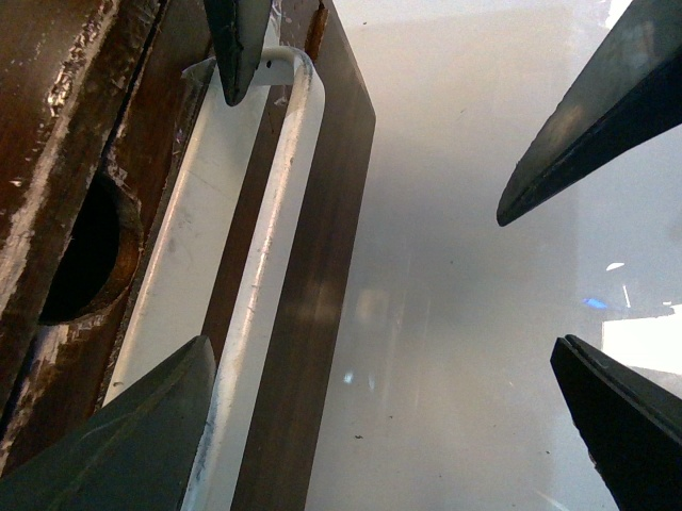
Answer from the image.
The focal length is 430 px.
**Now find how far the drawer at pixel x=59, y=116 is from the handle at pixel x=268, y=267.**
Close to 2.4 inches.

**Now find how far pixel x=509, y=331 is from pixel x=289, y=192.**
Close to 7.2 inches.

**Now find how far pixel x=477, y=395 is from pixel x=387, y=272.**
Close to 3.8 inches.

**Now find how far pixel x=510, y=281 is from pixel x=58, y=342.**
Close to 9.4 inches.

